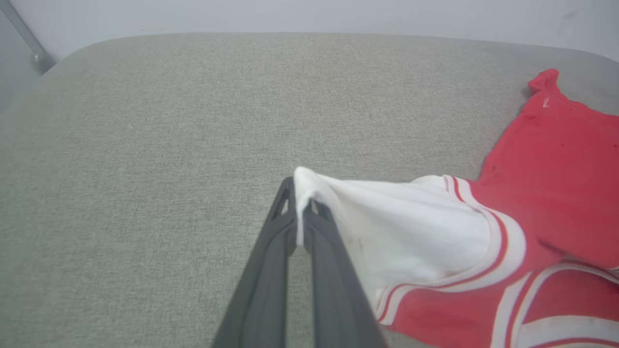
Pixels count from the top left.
- pixel (x=174, y=196) depth estimate: 0.19 m
- deeper of pixel (x=271, y=147) and pixel (x=403, y=57): pixel (x=403, y=57)
- depth diff pixel (x=264, y=85) - pixel (x=262, y=201): 0.09 m
